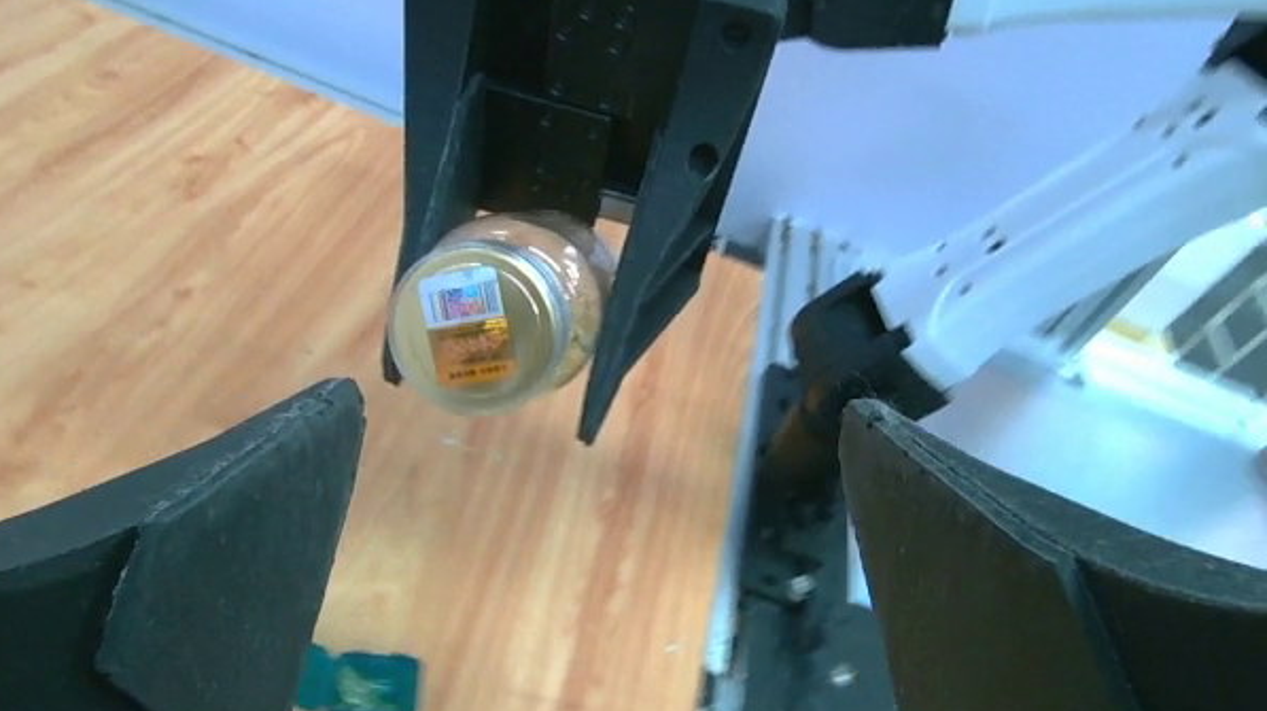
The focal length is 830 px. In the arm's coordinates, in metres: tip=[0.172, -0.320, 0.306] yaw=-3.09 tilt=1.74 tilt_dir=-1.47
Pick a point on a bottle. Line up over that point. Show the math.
Bottle: pixel (495, 317)
Where the gripper would land: below the image
Gap right in the image ≈ -0.019 m
Gap up in the image ≈ 0.035 m
Image right, in the arm's axes = (cos(yaw), sin(yaw)) = (cos(-3.09), sin(-3.09)) = (-0.999, -0.052)
Image up, in the arm's axes = (-sin(yaw), cos(yaw)) = (0.052, -0.999)
Move = gap right × image right + gap up × image up = -0.019 × (-0.999, -0.052) + 0.035 × (0.052, -0.999) = (0.021, -0.034) m
Goal = tip + move = (0.172, -0.320) + (0.021, -0.034) = (0.193, -0.354) m
Length of the move = √(0.021² + (-0.034)²) = 0.040 m
Already lined up (within 0.02 m)? 0.040 ≥ 0.02, so no
